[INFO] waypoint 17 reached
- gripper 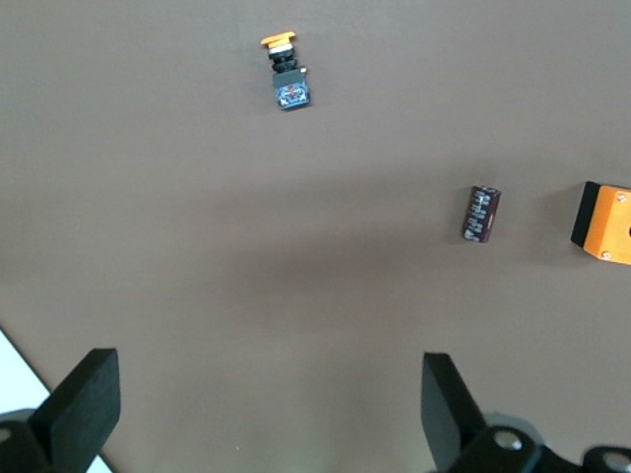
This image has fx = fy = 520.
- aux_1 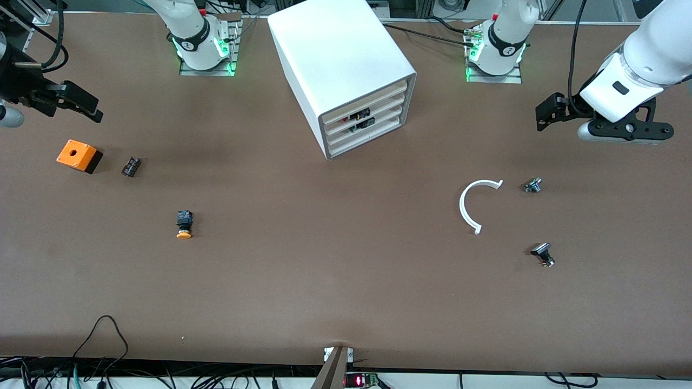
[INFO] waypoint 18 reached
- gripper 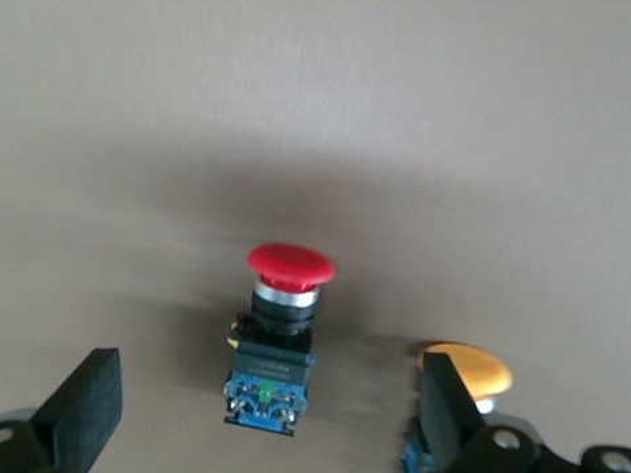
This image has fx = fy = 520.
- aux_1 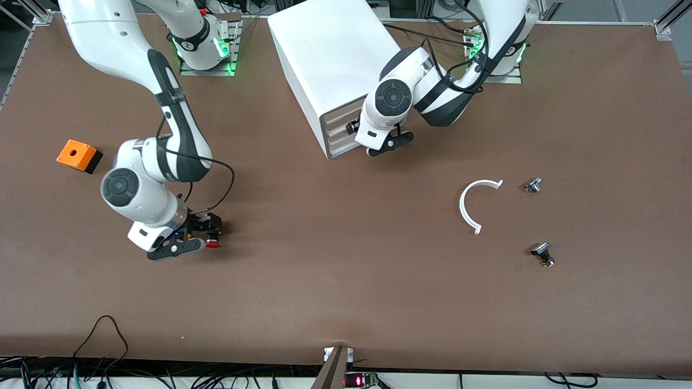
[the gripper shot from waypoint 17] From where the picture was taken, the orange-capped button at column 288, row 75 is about 0.566 meters away.
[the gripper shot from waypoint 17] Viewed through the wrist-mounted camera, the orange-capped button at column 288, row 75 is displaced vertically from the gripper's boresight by 0.123 meters up.
